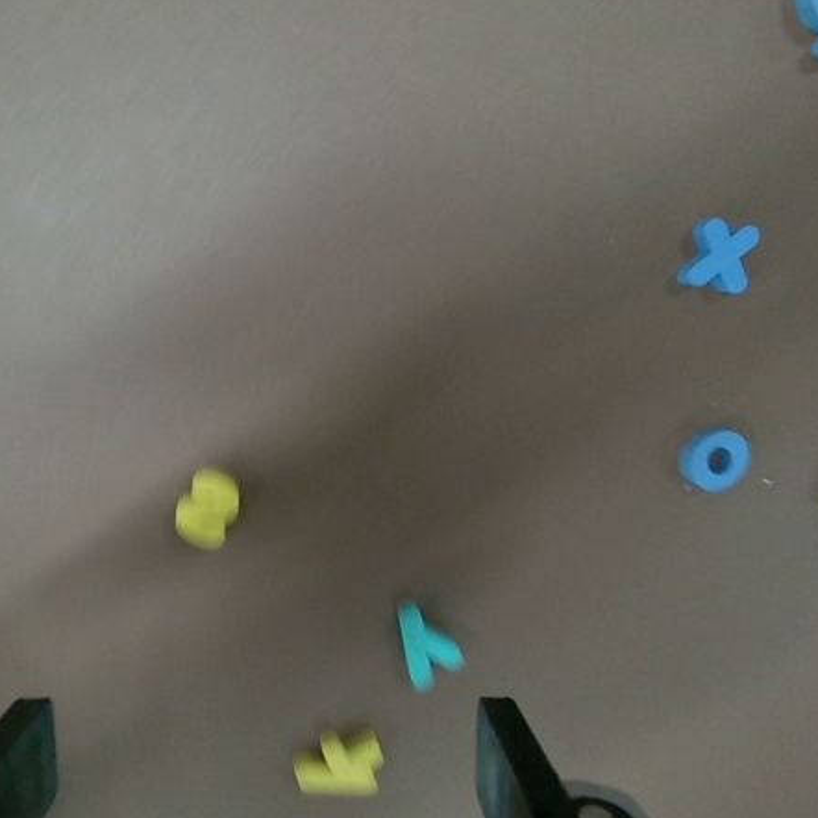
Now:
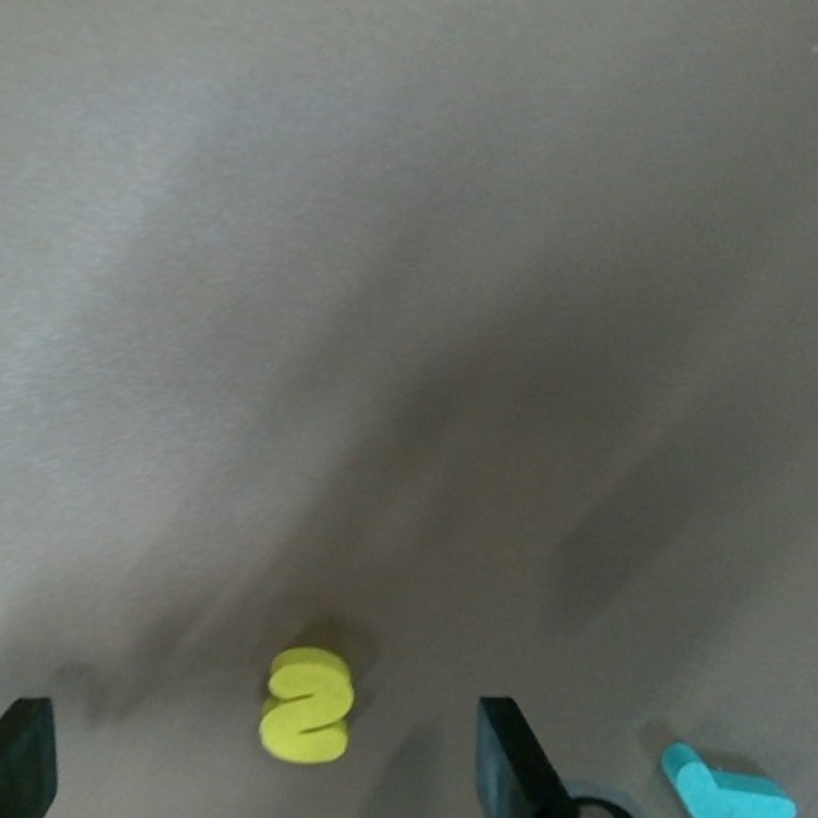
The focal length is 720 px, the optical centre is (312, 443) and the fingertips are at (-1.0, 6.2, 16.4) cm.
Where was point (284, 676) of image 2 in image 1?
[201, 484]
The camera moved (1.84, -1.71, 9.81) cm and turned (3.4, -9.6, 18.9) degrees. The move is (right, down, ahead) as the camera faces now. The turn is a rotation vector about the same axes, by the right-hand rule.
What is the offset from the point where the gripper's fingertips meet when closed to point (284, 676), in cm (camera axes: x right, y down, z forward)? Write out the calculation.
Match in image 1: (201, 484)
Lens distortion: small
Corrected for the turn = (201, 484) rotated by (-3.4, 9.6, -18.9) degrees = (346, 540)
Disparity in y = 540 − 676 = -136 px
Pixels from centre = 540 − 443 = 97 px
Depth = (focal length × move down − pixels from centre × move ahead) ÷ disparity = (720 × (-1.71) − 97 × 9.81) ÷ (-136) = (-1231.2 − 951.57) ÷ (-136) = -2182.77 ÷ (-136) = 16.0 cm
Right of the camera = (x − centre x) × depth ÷ focal length = (284 − 312) × 16.0 ÷ 720 = -0.6 cm
Down from the camera = (y − centre y) × depth ÷ focal length = (676 − 443) × 16.0 ÷ 720 = 5.2 cm
From the fingertips = (right, down, depth) − fingertips = (-0.6, 5.2, 16.0) − (-1.0, 6.2, 16.4) = (0.4, -1.0, -0.4) cm
Would closing now pinch that exact spot? maybe
